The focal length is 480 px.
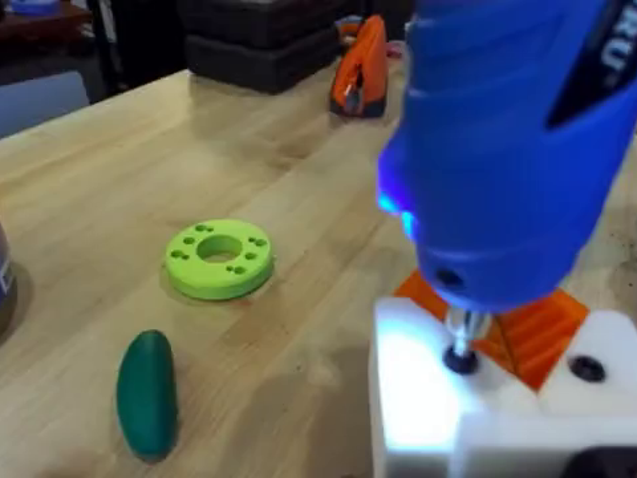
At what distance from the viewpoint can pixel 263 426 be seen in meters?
0.309

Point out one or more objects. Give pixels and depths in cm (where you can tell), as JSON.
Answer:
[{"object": "dark green vegetable", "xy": [145, 391], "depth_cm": 29.3}, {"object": "lime disc", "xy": [219, 256], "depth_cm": 43.5}, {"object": "white holder", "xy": [516, 398]}]

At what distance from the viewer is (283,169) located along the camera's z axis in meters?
0.568

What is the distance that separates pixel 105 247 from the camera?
17.51 inches

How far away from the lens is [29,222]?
471mm

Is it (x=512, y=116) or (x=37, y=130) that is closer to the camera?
(x=512, y=116)

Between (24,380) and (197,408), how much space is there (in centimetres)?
11.7

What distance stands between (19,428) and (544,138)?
0.337 meters

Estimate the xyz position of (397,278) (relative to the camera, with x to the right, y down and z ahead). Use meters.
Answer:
(0.070, 0.035, 0.423)

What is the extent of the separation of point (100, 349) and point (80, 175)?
25.7 cm

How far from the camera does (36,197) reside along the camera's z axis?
0.504 m

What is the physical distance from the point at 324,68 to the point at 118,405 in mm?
699

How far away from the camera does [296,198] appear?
1.706ft

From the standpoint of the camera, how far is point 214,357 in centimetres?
35.1

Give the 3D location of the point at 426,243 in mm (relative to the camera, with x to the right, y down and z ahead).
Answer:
(30, 1, 132)

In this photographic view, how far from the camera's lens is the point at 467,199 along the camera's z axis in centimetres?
11.5

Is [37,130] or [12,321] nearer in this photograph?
[12,321]

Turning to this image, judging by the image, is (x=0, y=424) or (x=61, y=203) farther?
(x=61, y=203)
